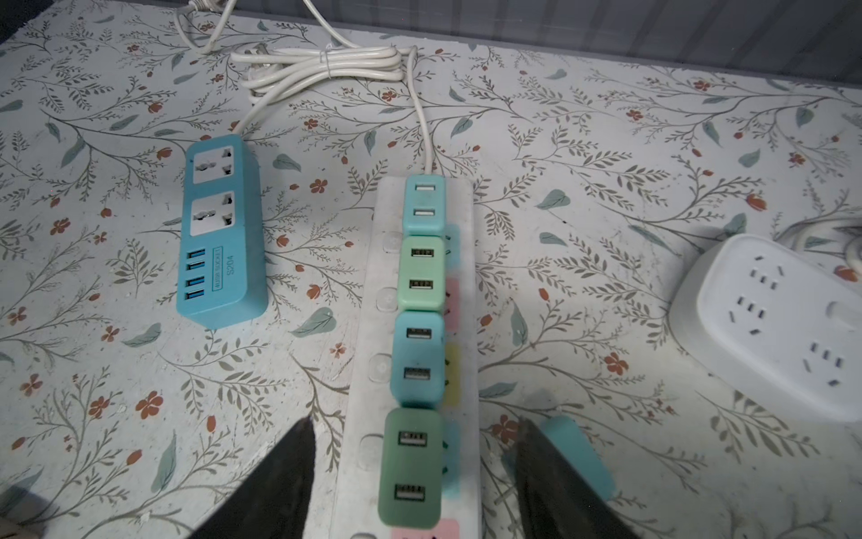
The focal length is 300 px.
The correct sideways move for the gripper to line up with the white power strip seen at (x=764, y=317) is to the right.
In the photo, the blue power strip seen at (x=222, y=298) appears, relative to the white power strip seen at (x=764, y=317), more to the left.
